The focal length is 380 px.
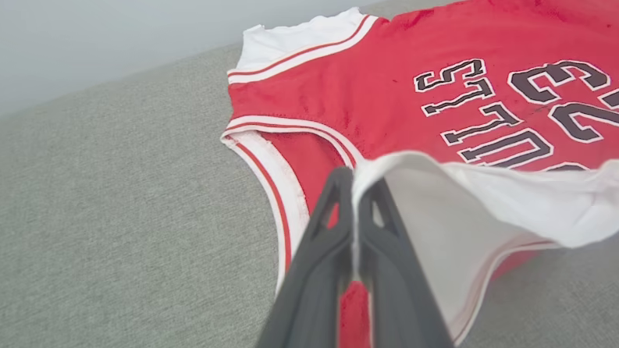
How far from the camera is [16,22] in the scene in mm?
504

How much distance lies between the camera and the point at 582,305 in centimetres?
19.1

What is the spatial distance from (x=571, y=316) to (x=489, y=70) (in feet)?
0.672

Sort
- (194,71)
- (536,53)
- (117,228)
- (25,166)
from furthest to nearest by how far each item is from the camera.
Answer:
(194,71) > (25,166) > (536,53) > (117,228)

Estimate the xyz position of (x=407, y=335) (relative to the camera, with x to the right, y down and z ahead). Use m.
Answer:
(0.016, 0.026, 0.060)

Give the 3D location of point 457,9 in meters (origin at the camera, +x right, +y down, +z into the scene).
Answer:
(0.153, -0.172, 0.372)

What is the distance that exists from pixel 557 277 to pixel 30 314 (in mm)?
308

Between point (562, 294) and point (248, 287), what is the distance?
0.177 meters

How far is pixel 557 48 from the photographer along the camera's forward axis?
30.7 centimetres

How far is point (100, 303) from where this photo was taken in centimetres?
24.4

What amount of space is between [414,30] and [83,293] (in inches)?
13.18

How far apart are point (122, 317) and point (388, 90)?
0.238 metres

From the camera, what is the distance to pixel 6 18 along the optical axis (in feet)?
1.634

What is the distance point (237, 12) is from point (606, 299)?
0.557 m

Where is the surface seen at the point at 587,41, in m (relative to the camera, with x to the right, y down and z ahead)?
(0.250, -0.120, 0.303)

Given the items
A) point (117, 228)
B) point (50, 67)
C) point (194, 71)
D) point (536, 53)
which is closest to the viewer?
point (117, 228)

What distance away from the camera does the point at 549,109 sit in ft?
0.872

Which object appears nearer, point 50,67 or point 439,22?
point 439,22

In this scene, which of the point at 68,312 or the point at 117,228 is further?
the point at 117,228

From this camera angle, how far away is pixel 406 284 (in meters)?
0.066

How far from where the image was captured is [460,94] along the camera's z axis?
29.1 cm

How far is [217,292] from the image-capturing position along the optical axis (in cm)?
23.3

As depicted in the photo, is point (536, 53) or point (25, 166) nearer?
point (536, 53)
